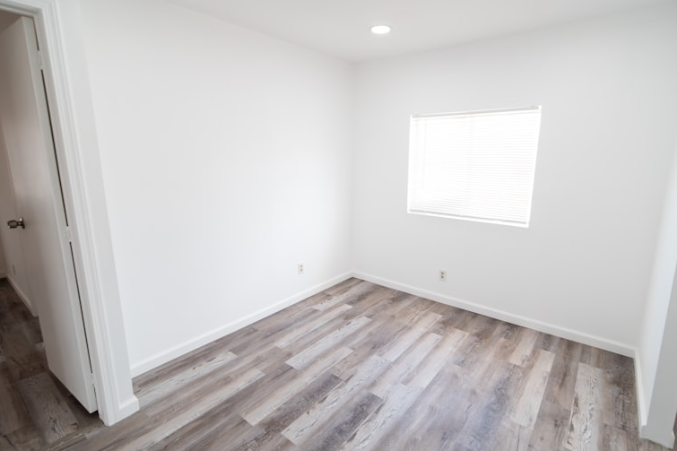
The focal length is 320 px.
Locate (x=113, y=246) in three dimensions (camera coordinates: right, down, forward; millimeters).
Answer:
(-1405, 124, 2059)

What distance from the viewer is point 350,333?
9.46 ft

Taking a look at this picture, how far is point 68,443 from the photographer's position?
183 cm

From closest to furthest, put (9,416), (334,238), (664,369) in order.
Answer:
1. (664,369)
2. (9,416)
3. (334,238)

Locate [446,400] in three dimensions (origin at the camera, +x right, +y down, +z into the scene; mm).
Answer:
(726, 1148, 2089)

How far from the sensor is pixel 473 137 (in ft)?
9.89

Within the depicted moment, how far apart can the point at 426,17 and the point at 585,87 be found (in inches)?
53.5

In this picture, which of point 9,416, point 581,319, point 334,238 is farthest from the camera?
point 334,238

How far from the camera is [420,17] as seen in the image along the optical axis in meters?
2.33

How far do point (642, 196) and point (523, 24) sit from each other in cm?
160

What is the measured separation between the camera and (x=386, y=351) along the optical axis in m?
2.60

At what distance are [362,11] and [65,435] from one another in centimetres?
325

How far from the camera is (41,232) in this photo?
1.96 meters

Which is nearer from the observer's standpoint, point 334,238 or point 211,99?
point 211,99

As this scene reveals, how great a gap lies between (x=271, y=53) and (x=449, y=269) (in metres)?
2.75

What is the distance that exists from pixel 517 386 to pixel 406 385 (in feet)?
2.54

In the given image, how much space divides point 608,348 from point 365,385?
6.69 feet

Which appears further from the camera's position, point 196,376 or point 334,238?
point 334,238

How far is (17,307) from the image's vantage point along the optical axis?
3451mm

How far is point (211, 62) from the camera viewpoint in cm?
245

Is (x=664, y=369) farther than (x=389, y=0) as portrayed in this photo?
No

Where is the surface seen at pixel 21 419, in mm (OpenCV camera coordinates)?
(-1875, 1145, 2005)

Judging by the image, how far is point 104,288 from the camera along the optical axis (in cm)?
187
